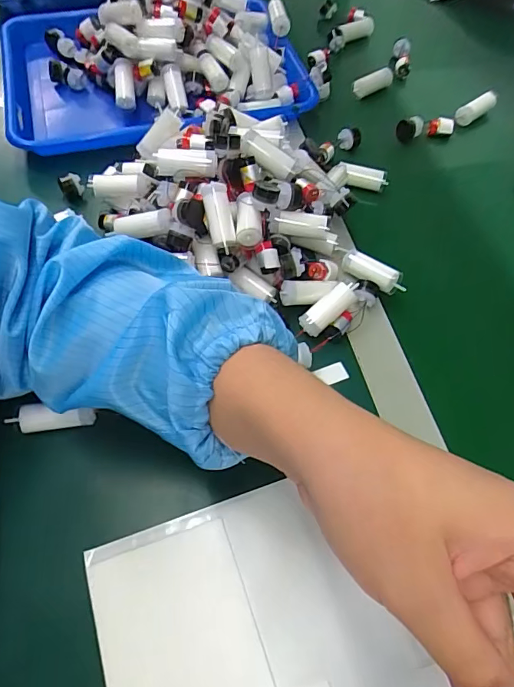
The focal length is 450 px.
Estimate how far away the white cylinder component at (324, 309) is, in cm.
37.0
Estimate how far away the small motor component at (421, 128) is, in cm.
53.2
